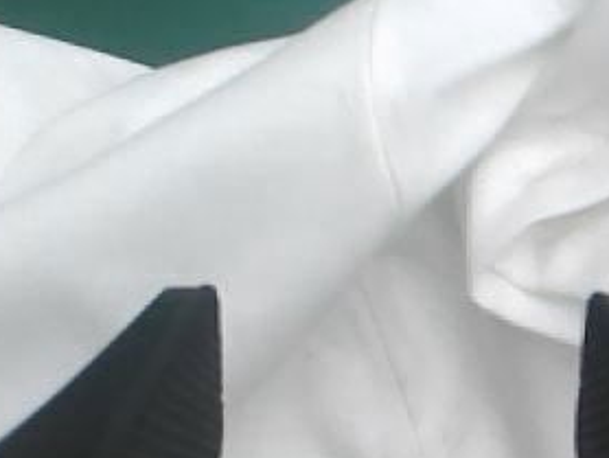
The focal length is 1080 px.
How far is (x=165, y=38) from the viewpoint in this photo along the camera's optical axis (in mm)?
239

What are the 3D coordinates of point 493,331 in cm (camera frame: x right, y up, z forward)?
(3.8, -2.0, 21.7)

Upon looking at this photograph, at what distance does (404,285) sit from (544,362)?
32 millimetres

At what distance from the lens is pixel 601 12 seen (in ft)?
0.656

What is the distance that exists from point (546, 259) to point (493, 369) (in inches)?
0.98

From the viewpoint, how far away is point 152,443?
3.82 inches

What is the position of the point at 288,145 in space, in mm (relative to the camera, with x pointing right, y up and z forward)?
(-3, 16, 205)

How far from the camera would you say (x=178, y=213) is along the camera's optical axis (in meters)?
0.209

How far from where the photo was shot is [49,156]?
23.7cm

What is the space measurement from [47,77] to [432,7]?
0.297ft

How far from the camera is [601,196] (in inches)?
8.10

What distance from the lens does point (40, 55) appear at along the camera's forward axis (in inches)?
9.62

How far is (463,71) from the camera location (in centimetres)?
20.4

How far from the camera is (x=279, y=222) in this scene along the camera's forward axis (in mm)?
210

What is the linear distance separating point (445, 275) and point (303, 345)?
0.106ft

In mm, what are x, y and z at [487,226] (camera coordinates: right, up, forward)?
(35, 0, 207)

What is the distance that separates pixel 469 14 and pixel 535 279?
0.053 meters

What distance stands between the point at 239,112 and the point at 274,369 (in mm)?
54
